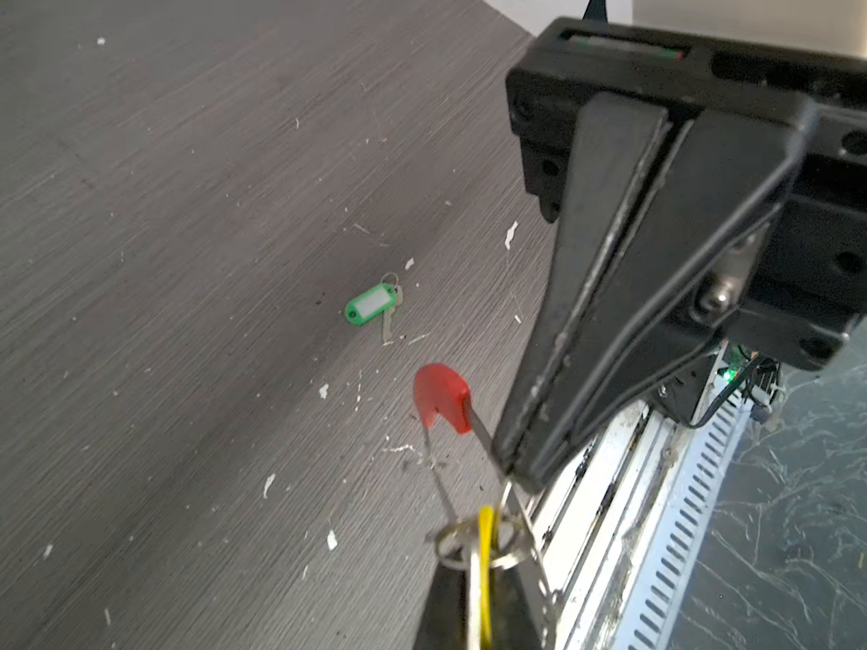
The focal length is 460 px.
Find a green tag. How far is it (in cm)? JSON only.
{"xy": [374, 301], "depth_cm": 41.0}
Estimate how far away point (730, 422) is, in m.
0.435
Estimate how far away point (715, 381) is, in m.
0.443
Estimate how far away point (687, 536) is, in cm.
38.2
